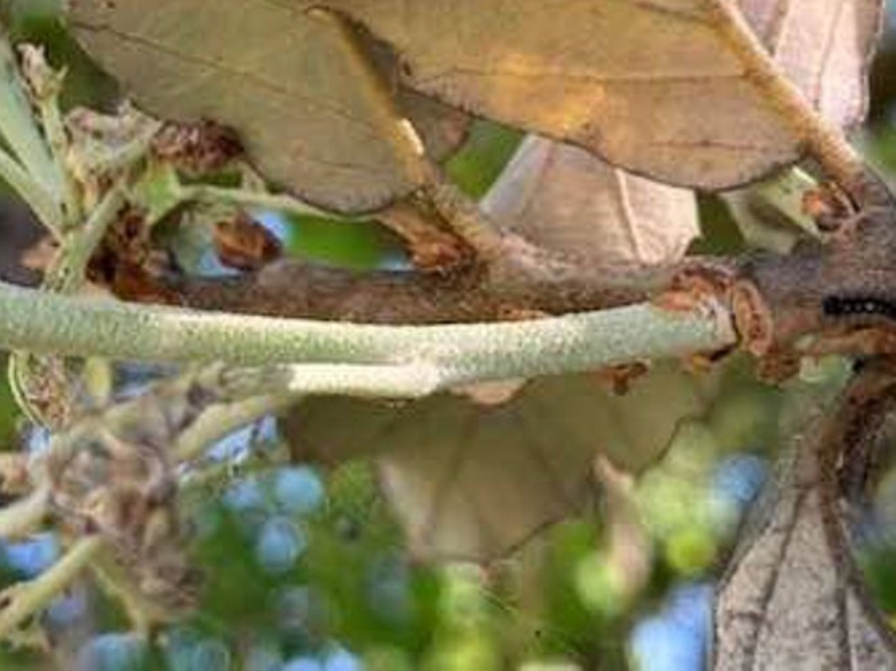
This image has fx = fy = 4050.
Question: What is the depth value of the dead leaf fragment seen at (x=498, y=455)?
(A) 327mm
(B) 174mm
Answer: A

